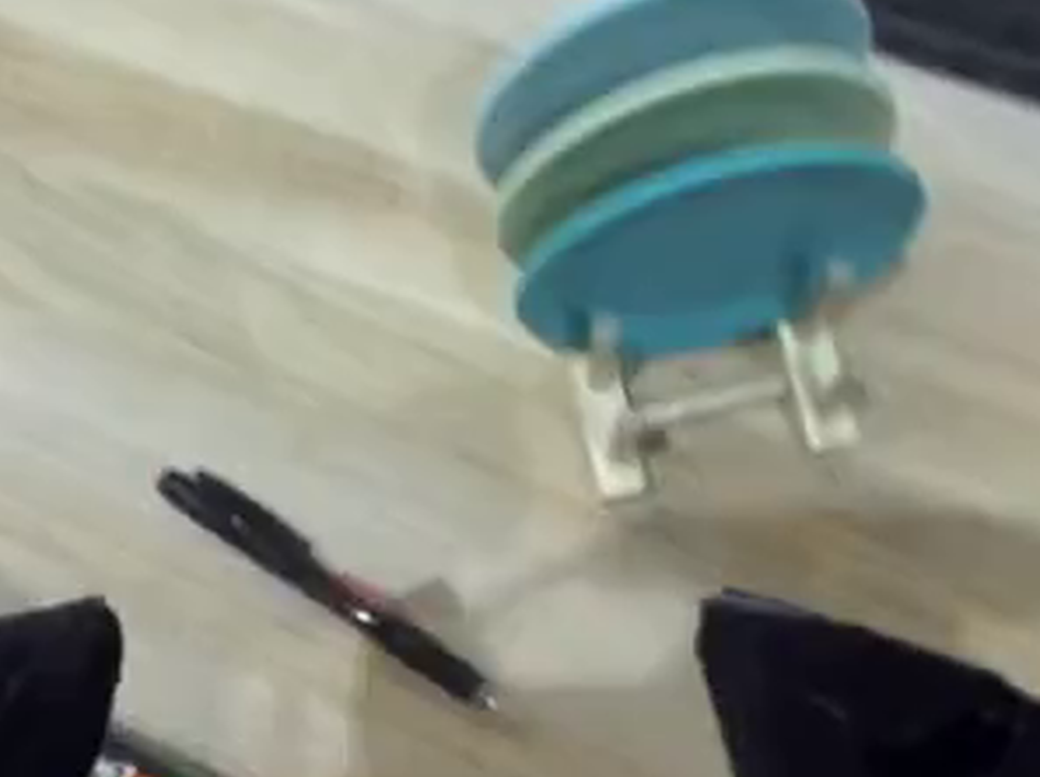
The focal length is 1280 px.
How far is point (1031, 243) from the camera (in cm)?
41.7
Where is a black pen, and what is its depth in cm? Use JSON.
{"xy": [211, 502], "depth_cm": 43.0}
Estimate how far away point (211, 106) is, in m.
0.452
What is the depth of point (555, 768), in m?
0.418
